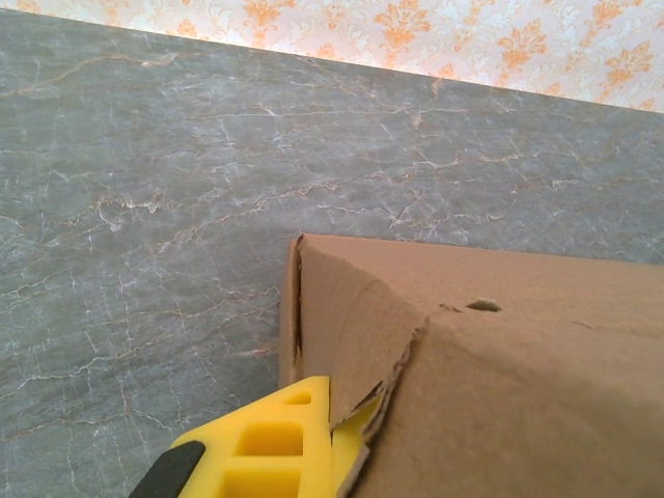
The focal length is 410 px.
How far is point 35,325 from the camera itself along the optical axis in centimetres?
20.3

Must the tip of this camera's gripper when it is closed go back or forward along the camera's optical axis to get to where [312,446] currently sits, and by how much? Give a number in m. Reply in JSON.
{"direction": "back", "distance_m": 0.030}

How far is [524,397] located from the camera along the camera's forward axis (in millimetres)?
44

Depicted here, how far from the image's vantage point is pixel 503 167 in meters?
0.366

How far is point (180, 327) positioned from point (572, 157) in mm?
393

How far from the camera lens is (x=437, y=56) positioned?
0.449 m

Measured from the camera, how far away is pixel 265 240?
264mm

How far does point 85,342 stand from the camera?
0.203 m

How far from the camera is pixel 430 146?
1.187ft

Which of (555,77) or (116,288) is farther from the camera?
(555,77)

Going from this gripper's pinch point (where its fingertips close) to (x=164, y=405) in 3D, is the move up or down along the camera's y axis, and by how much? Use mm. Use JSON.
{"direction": "down", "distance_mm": 40}

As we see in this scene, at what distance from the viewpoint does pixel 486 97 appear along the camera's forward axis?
43.6 centimetres

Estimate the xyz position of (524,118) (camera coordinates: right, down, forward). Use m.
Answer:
(0.207, -0.138, 0.425)

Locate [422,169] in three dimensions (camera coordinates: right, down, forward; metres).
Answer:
(0.080, -0.067, 0.340)

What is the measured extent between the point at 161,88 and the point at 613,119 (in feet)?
1.600

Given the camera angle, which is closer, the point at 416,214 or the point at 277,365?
the point at 277,365

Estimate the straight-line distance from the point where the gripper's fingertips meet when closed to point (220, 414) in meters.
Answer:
0.124

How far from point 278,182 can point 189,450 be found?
0.815ft

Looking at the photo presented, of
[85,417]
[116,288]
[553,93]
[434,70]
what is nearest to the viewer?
[85,417]

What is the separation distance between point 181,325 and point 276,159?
14.9 cm

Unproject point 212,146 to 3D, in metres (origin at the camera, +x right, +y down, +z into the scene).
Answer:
(-0.086, -0.077, 0.305)

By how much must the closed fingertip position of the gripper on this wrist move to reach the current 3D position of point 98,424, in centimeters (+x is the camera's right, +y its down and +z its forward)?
(-10.5, 4.5, 9.0)

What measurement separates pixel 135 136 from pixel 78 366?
172 millimetres

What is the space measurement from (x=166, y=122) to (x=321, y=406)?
292 mm

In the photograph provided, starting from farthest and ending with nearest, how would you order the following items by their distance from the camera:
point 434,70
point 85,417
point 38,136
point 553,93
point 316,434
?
point 553,93
point 434,70
point 38,136
point 85,417
point 316,434

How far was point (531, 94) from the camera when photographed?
461 millimetres

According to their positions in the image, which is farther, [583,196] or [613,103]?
[613,103]
